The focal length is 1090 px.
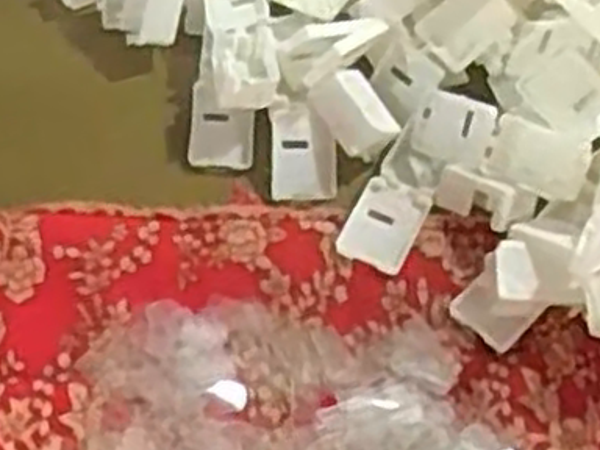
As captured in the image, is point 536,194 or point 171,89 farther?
point 171,89

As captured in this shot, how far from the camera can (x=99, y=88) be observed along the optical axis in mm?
346

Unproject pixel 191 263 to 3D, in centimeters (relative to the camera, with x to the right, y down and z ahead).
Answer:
(-3.0, 1.1, 30.3)

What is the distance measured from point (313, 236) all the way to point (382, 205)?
0.02 meters

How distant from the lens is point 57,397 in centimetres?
27.8

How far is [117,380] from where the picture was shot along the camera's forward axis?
11.14 inches

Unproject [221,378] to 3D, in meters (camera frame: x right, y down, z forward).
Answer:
(-0.021, 0.041, 0.286)

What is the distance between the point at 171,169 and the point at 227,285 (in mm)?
49

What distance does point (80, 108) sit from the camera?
1.122ft

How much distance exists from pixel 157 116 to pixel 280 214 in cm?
5.5

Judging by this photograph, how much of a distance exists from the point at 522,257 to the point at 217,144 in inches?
3.86

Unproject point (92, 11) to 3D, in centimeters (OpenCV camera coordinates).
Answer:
(-6.9, -7.1, 36.0)

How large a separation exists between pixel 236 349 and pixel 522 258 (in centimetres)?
8.0

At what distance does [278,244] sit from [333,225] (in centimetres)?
1.7

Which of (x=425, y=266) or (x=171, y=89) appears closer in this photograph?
(x=425, y=266)

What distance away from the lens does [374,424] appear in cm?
28.2

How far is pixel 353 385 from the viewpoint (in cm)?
29.0

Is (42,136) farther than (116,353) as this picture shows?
Yes

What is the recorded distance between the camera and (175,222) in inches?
12.24

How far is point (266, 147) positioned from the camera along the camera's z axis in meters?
0.33

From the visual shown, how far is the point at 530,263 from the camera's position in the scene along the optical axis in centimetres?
29.6
